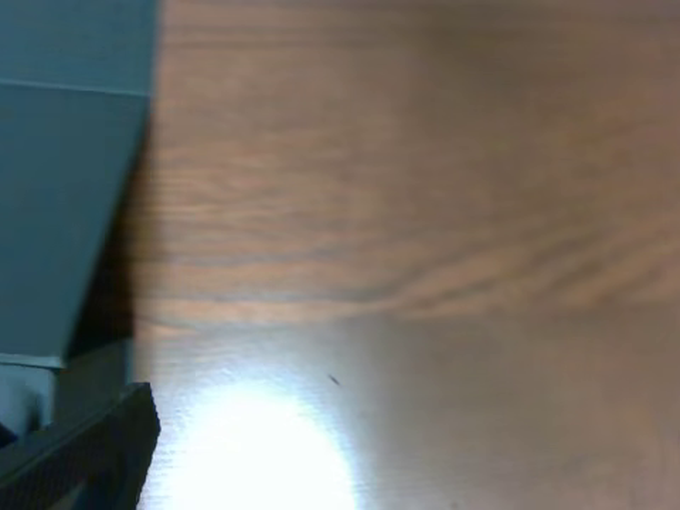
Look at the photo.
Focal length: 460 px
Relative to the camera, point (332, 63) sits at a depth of 32 cm.
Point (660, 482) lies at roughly 7 cm from the camera.
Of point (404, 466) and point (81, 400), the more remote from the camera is point (404, 466).
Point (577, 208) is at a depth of 31 cm.
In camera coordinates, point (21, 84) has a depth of 32 cm.
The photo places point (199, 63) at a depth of 32 cm.
